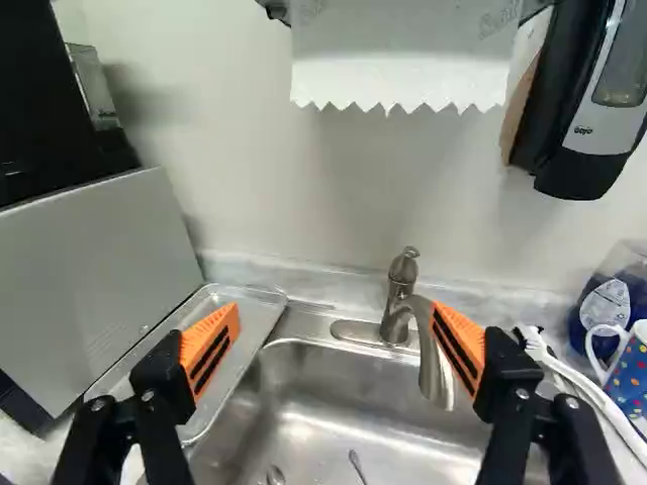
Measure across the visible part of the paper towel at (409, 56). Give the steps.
Physical size ≈ 18.9 cm
Edge pixels: (293, 56), (510, 56)
Size in the image = 510 - 293 = 217 px
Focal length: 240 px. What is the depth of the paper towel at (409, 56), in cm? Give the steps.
Depth = focal length · physical size / size in the image = 240 · 18.9 / 217 = 20.9 cm
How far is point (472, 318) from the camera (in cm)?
52.1
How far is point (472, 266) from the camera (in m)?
0.497
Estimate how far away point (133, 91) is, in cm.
47.9
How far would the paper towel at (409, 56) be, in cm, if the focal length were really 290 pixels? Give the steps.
Depth = focal length · physical size / size in the image = 290 · 18.9 / 217 = 25.3 cm
